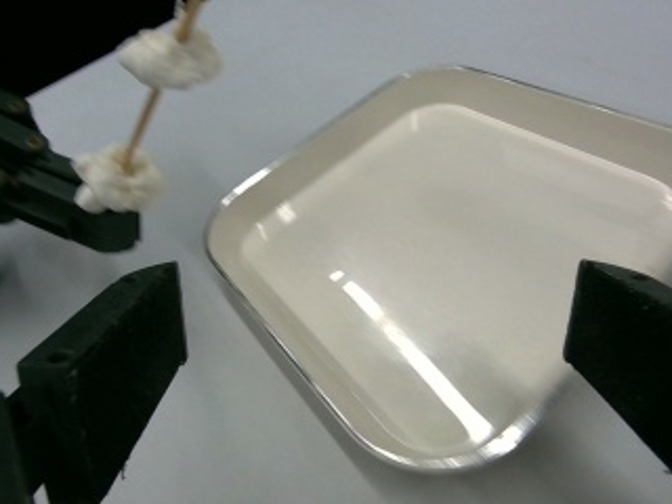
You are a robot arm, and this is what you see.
Prompt: depth from camera for the surface at (x=316, y=286)
Round it. Spell it out.
Response: Eighteen centimetres

Prompt: Find the distance between the surface at (x=454, y=339) and the camera. Round it. Spell it out.
Response: Fifteen centimetres

Prompt: Depth check: which is nearer the camera, the surface at (x=610, y=240) or the surface at (x=347, y=475)?
Response: The surface at (x=347, y=475)

Prompt: Based on this photo, what's the distance between the surface at (x=316, y=286) and the surface at (x=454, y=339)? Round it. Spell it out.
Response: Six centimetres

Prompt: The surface at (x=511, y=122) is how far from the camera? Round it. Spell it out.
Response: Twenty-one centimetres

Prompt: Depth estimate for the surface at (x=364, y=439), please. Round it. Spell it out.
Response: Thirteen centimetres

Prompt: what is distance of the surface at (x=3, y=353) to the camera
Round it. Spell it out.
Response: Twenty-two centimetres

